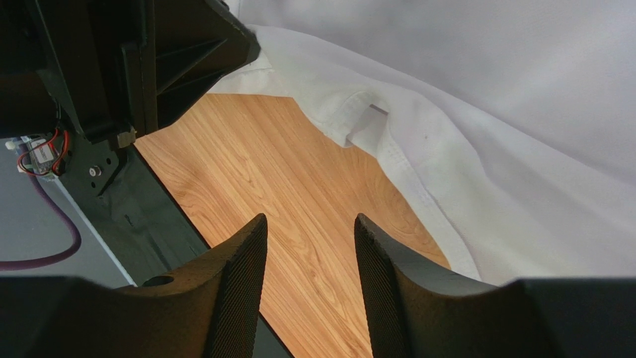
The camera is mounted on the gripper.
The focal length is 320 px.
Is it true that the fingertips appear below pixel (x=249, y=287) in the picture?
no
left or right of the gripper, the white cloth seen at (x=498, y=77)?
right
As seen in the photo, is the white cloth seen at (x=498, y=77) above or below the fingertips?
above
